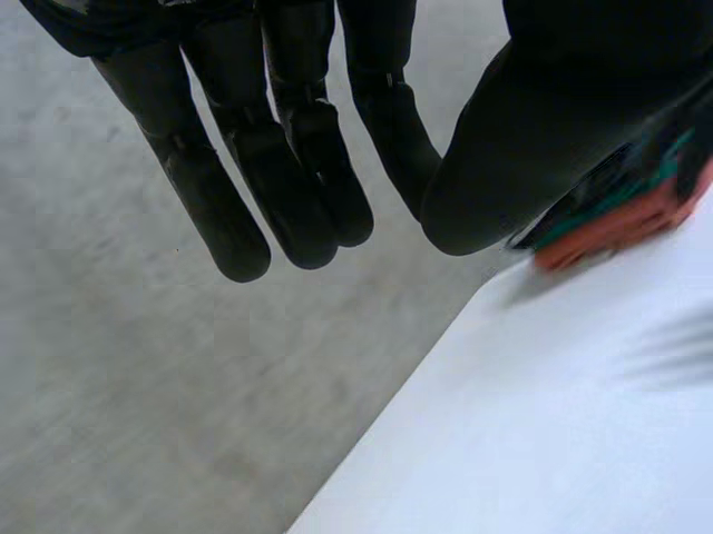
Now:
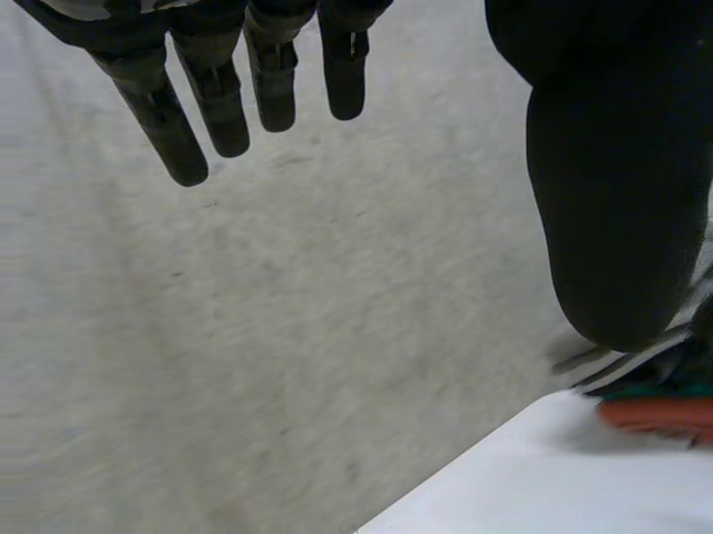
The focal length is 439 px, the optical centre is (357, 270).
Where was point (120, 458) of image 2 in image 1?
[102, 437]
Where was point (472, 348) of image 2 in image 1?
[412, 257]
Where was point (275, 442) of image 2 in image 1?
[257, 381]
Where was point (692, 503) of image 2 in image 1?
[627, 280]
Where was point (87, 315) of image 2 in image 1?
[14, 303]
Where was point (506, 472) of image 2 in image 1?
[475, 340]
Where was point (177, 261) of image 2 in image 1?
[99, 231]
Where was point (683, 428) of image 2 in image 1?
[603, 244]
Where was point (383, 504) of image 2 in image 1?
[376, 411]
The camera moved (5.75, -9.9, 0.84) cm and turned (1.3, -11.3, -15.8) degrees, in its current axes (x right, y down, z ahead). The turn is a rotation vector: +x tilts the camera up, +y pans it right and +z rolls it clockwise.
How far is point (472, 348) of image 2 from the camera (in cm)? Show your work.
Same point in image 1: (412, 257)
Lens distortion: small
Without the rotation = (412, 257) rotated by (-1.3, 11.3, 15.8) degrees = (502, 295)
Shift in y = 295 − 348 = -53 px
Pixels from centre = 295 − 270 = 25 px
Depth = (focal length × move down − pixels from centre × move ahead) / shift = (439 × (-9.9) − 25 × 0.84) / (-53) = (-4346.1 − 21) / (-53) = -4367.1 / (-53) = 82.4 cm
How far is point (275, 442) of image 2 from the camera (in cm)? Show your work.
Same point in image 1: (257, 381)
Lens distortion: small
Without the rotation = (257, 381) rotated by (-1.3, 11.3, 15.8) degrees = (317, 369)
Shift in y = 369 − 442 = -73 px
Pixels from centre = 369 − 270 = 99 px
Depth = (focal length × move down − pixels from centre × move ahead) / shift = (439 × (-9.9) − 99 × 0.84) / (-73) = (-4346.1 − 83.16) / (-73) = -4429.26 / (-73) = 60.7 cm
